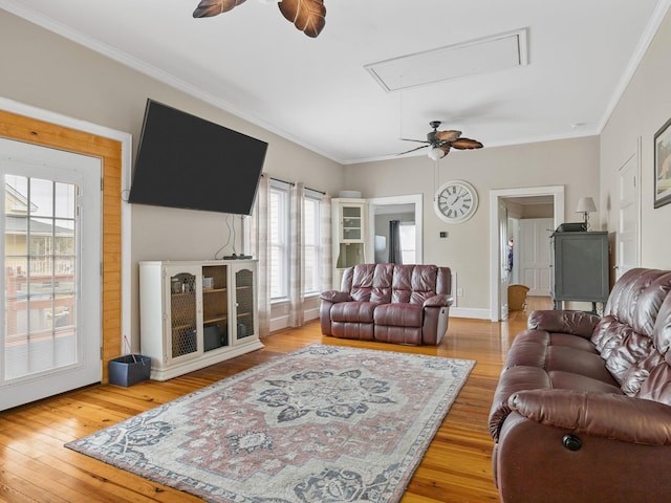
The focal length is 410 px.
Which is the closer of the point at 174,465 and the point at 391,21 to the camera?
the point at 174,465

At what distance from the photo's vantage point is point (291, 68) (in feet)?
12.6

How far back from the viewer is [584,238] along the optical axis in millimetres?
4875

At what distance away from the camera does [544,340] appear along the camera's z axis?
2871 mm

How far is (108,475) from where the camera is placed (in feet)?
6.72

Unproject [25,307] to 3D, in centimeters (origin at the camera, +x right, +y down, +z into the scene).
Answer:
(-221, 40, 295)

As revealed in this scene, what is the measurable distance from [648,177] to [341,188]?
5018mm

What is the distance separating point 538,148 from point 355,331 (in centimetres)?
396

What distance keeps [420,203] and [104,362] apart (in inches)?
205

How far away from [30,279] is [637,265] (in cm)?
488

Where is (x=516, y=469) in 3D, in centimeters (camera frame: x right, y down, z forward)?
(62, 74, 141)

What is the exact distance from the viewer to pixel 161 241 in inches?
158

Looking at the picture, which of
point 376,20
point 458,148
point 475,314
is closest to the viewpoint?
point 376,20

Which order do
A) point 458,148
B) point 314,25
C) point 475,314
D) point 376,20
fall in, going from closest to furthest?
point 314,25 < point 376,20 < point 458,148 < point 475,314

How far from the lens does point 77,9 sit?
2.91 meters

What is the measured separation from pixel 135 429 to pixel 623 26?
4463 mm

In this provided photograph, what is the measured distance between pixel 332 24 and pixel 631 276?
272cm

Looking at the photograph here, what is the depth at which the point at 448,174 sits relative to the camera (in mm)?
6812

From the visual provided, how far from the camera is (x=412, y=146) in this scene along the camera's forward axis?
6.60m

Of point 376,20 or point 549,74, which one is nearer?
point 376,20

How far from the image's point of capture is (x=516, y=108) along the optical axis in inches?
194

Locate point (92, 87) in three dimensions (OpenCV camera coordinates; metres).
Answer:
(-1.99, -1.35, 3.38)

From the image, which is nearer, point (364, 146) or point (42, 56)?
point (42, 56)
